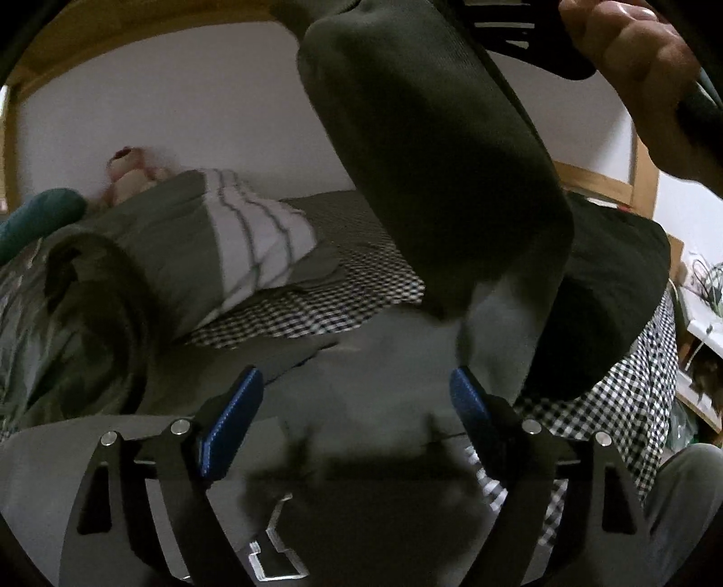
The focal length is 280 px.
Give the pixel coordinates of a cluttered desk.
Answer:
[705,307]

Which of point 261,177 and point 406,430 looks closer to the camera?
point 406,430

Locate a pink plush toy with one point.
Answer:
[129,174]

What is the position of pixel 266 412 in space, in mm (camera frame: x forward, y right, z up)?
(223, -81, -99)

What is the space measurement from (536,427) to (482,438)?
0.76 inches

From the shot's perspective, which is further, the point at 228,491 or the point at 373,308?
the point at 373,308

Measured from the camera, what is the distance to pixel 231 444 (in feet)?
0.26

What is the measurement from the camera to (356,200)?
88.5 centimetres

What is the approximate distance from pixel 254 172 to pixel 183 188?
449mm

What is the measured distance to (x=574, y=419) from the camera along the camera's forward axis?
0.20 m

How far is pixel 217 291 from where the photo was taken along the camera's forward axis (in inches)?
12.49

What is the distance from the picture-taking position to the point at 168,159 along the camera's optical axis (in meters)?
0.68

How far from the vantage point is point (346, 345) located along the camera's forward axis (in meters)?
0.28

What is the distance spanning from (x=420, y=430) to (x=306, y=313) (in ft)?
0.71

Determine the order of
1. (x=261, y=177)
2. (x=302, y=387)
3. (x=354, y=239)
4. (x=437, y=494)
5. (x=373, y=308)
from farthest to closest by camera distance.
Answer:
(x=261, y=177) → (x=354, y=239) → (x=373, y=308) → (x=302, y=387) → (x=437, y=494)

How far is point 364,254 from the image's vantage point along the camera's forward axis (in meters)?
0.52

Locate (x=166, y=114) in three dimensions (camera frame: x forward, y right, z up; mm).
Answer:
(591, -634, 614)

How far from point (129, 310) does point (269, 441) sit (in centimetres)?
23.5

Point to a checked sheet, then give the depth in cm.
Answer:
(325,302), 38.2 cm

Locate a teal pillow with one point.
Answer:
[36,216]

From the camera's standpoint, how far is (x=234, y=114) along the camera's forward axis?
73.6 centimetres
